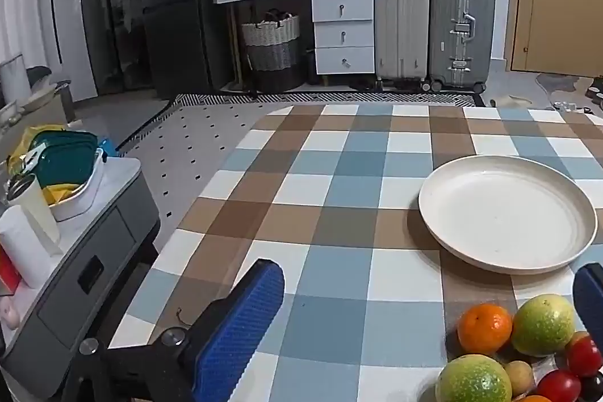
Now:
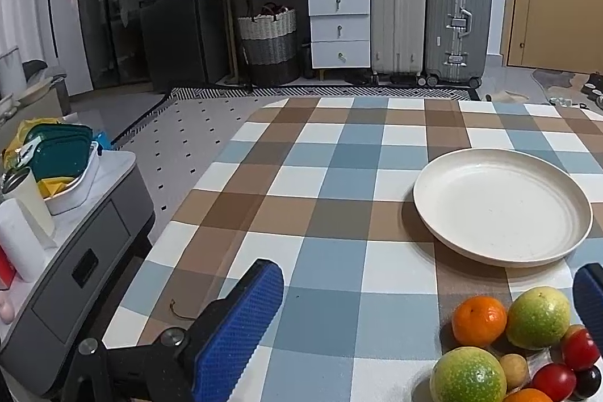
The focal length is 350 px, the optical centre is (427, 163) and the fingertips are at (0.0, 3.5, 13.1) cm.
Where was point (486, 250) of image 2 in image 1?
[492, 258]
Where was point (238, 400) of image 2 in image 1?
out of view
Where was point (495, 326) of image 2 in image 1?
[500, 334]
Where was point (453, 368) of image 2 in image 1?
[458, 376]
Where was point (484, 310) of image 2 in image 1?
[489, 318]
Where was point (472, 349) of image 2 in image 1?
[477, 357]
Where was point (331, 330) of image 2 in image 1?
[337, 338]
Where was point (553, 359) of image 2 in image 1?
[558, 366]
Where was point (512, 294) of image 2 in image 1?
[517, 302]
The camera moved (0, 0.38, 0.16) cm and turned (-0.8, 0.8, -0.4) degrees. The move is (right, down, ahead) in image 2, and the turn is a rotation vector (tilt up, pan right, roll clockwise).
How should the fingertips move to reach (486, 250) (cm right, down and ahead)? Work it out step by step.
Match in image 1: (492, 258)
Lens distortion: small
Without the rotation = (492, 258) rotated by (0.8, -0.8, 0.4) degrees = (486, 253)
Parallax in y = 253 - 250 = 3 px, too small to triangulate
Depth by eye ≈ 38.0 cm
Right of the camera ≈ 6.6 cm
Down from the camera ≈ 9.8 cm
Offset = (right, down, depth) - fingertips = (6.6, 9.8, 38.0) - (0.0, 3.5, 13.1) = (6.6, 6.3, 24.9) cm
Between the fingers? no
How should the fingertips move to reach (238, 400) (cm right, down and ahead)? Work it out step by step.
Match in image 1: out of view, so can't triangulate
Depth by eye ≈ 21.4 cm
Right of the camera ≈ -16.1 cm
Down from the camera ≈ 20.3 cm
Offset = (right, down, depth) - fingertips = (-16.1, 20.3, 21.4) - (0.0, 3.5, 13.1) = (-16.1, 16.8, 8.3) cm
Between the fingers? no
